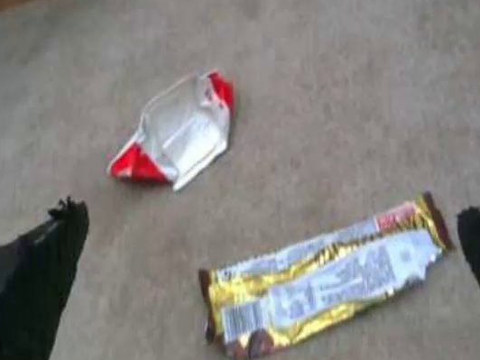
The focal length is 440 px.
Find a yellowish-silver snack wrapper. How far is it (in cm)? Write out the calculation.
Pixel: (272, 300)
Endpoints: (207, 321), (450, 238)
Apparent span = sqrt((450 - 207)^2 + (321 - 238)^2) = 257 px
Physical span ≈ 20.1 cm
Depth = focal length * physical span / apparent span = 440 * 20.1 / 257 = 34.4 cm
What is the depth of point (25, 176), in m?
0.580
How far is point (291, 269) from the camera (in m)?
0.370
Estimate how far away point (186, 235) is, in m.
0.438
